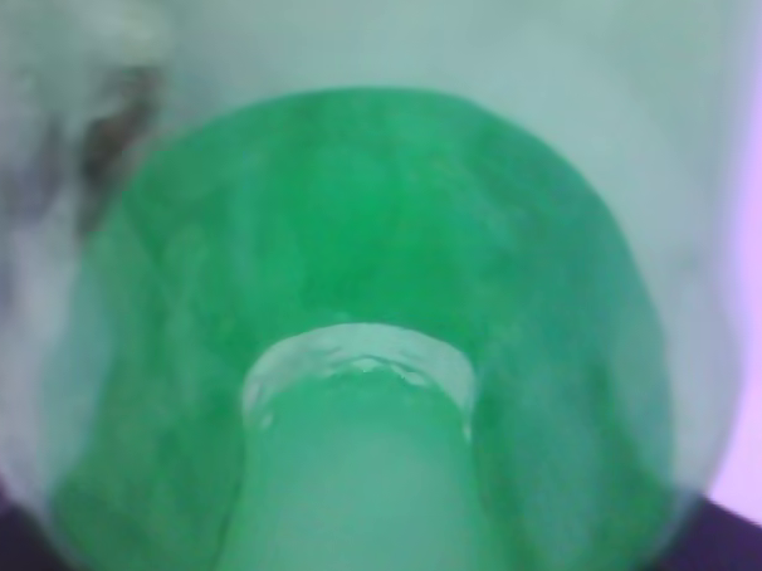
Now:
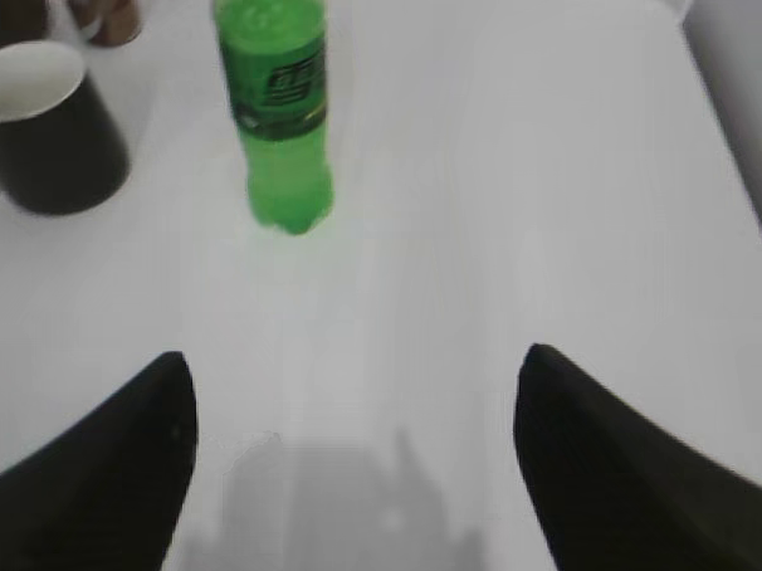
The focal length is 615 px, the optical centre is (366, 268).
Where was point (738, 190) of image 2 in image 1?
out of view
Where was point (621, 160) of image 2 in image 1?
out of view
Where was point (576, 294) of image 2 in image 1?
out of view
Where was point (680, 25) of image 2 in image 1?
out of view
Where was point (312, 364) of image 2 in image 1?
out of view
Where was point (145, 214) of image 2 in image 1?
out of view
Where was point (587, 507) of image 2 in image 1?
on the gripper
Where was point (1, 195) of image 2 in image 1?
out of view
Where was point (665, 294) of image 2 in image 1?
out of view
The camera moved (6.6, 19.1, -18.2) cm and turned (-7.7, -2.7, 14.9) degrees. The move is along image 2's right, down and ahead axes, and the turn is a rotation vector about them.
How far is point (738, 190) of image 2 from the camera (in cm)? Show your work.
In image 1: out of view, so can't triangulate
Depth ≈ 44.9 cm
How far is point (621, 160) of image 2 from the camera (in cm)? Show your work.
In image 1: out of view, so can't triangulate
Depth ≈ 46.9 cm
